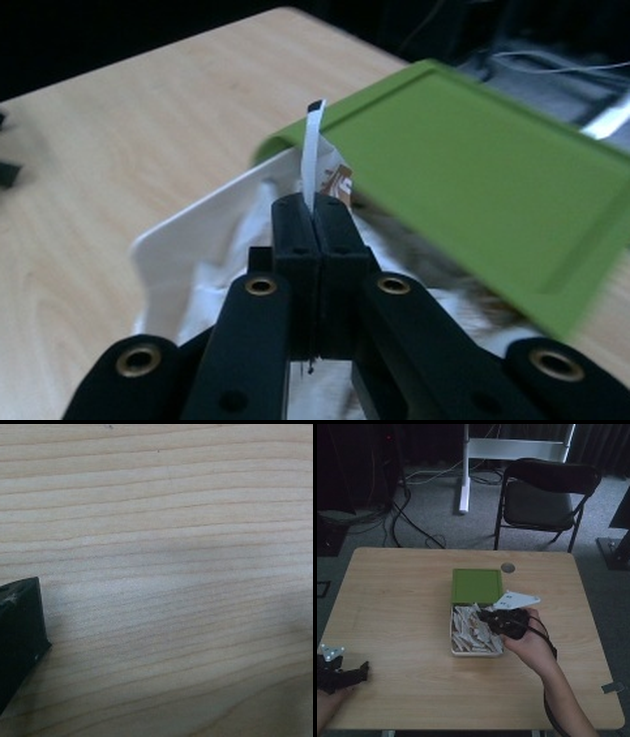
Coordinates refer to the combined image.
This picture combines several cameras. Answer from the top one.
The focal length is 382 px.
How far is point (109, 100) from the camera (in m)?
0.43
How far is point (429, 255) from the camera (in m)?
0.20
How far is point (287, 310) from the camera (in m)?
0.07
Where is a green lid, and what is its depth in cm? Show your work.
Position in the image: (490, 175)
Edge pixels: (376, 84), (615, 261)
Size in pixels = √((615 − 376)² + (261 − 84)²) = 297 px
Real size ≈ 13.6 cm
Distance = focal length × real size ÷ size in pixels = 382 × 13.6 ÷ 297 = 17.5 cm
